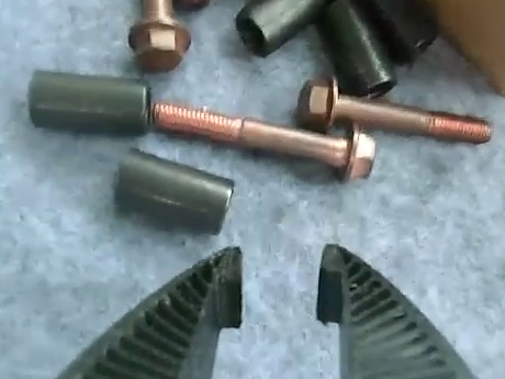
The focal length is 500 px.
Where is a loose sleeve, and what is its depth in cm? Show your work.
Location: (170, 191)
Endpoints: (116, 177), (225, 212)
Size in the image = √((225 − 116)² + (212 − 177)²) = 114 px
True size ≈ 3.3 cm
Depth = focal length × true size / size in the image = 500 × 3.3 / 114 = 14.5 cm
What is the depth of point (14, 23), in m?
0.16
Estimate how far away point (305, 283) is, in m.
0.16
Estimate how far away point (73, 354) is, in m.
0.14
